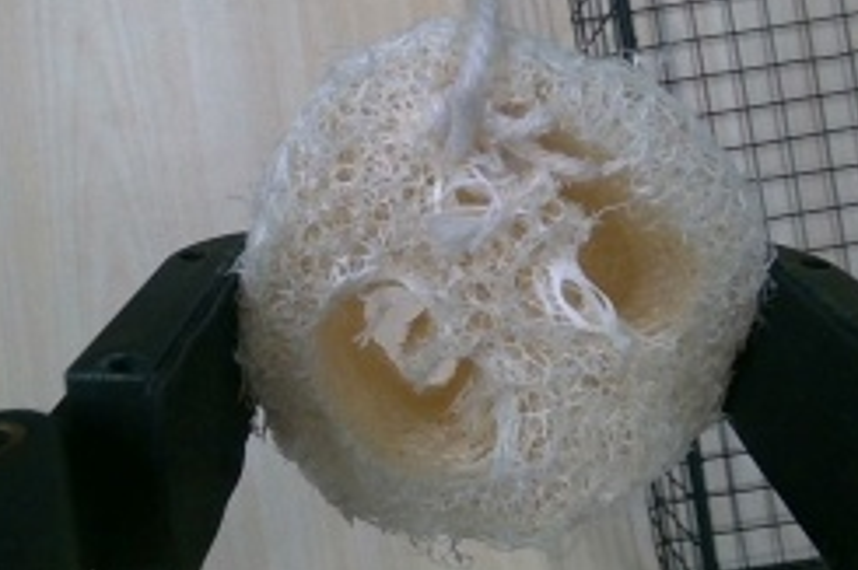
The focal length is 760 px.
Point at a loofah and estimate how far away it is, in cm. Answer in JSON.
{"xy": [506, 257], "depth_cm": 7.0}
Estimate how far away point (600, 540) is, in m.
0.265
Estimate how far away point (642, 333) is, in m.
0.072
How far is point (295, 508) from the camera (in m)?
0.269
